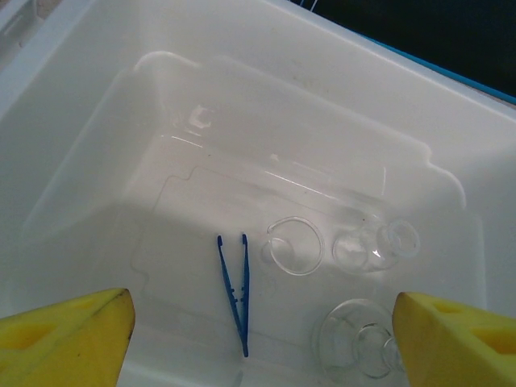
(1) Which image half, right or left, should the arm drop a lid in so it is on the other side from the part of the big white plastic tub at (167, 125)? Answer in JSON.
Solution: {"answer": "right"}
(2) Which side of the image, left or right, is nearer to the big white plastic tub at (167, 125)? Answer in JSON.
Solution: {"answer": "left"}
